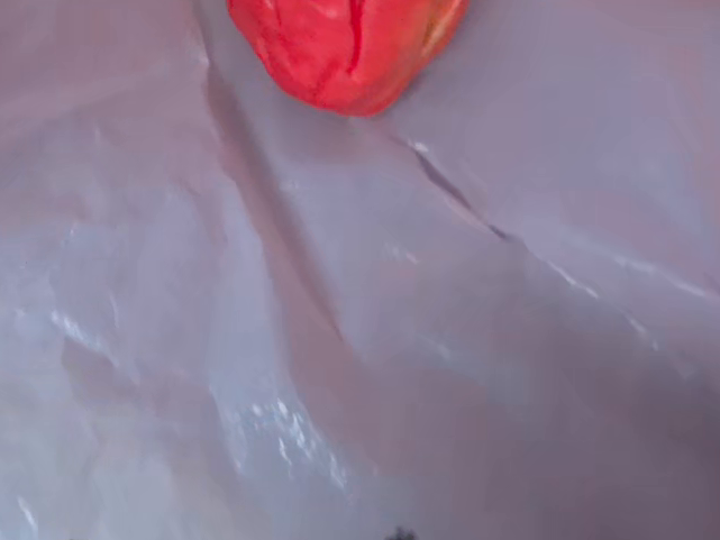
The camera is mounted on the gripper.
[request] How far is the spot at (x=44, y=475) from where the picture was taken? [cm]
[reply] Roughly 21.4 centimetres
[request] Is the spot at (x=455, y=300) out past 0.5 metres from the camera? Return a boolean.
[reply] False
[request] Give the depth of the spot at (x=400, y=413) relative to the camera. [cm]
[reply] Roughly 21.6 centimetres
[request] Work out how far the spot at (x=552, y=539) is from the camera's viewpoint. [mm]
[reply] Roughly 207 millimetres
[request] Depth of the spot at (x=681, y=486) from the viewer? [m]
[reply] Roughly 0.209 metres
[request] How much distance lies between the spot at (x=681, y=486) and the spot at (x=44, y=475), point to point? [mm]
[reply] Roughly 166 millimetres
